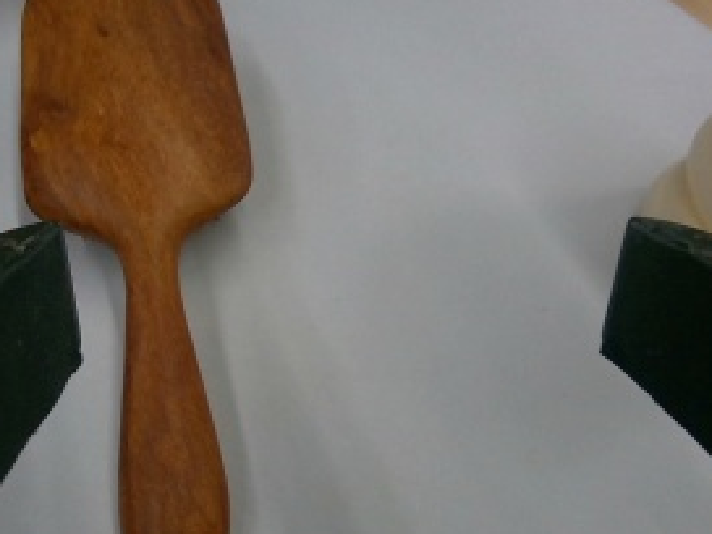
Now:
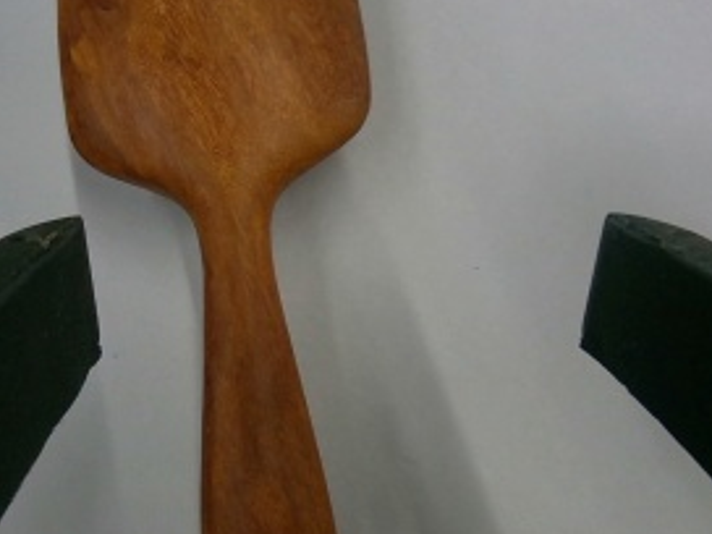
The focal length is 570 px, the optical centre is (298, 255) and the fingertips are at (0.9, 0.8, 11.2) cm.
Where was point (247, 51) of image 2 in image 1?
[162, 139]
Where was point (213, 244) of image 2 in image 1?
[134, 270]
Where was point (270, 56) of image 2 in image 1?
[179, 143]
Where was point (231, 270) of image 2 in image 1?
[147, 288]
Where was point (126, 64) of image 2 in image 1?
[73, 146]
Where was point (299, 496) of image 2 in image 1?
[197, 448]
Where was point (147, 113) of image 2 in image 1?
[87, 180]
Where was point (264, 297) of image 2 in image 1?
[171, 308]
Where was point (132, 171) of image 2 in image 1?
[74, 221]
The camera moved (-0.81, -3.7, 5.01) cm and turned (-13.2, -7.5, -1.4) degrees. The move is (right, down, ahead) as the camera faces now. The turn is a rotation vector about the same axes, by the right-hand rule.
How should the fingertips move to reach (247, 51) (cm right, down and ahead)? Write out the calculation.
Match in image 1: (162, 139)
Lens distortion: small
Without the rotation = (162, 139) rotated by (13.2, 7.5, 1.4) degrees = (236, -5)
Shift in y = -5 - 51 = -56 px
Pixels from centre = -5 - 255 = -260 px
Depth = (focal length * move down - pixels from centre * move ahead) / shift = (570 * (-3.7) - (-260) * 5.01) / (-56) = (-2109 - (-1302.6)) / (-56) = -806.4 / (-56) = 14.4 cm
Right of the camera = (x - centre x) * depth / focal length = (247 - 298) * 14.4 / 570 = -1.3 cm
Down from the camera = (y - centre y) * depth / focal length = (51 - 255) * 14.4 / 570 = -5.2 cm
Offset = (right, down, depth) - fingertips = (-1.3, -5.2, 14.4) - (0.9, 0.8, 11.2) = (-2.2, -6.0, 3.2) cm
Would closing now pinch that exact spot? no
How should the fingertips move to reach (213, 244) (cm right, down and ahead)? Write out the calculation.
Match in image 1: (134, 270)
Lens distortion: small
Without the rotation = (134, 270) rotated by (13.2, 7.5, 1.4) degrees = (211, 135)
Shift in y = 135 - 244 = -109 px
Pixels from centre = 135 - 255 = -120 px
Depth = (focal length * move down - pixels from centre * move ahead) / shift = (570 * (-3.7) - (-120) * 5.01) / (-109) = (-2109 - (-601.2)) / (-109) = -1507.8 / (-109) = 13.8 cm
Right of the camera = (x - centre x) * depth / focal length = (213 - 298) * 13.8 / 570 = -2.1 cm
Down from the camera = (y - centre y) * depth / focal length = (244 - 255) * 13.8 / 570 = -0.3 cm
Offset = (right, down, depth) - fingertips = (-2.1, -0.3, 13.8) - (0.9, 0.8, 11.2) = (-3.0, -1.1, 2.6) cm
Would closing now pinch that exact spot? no
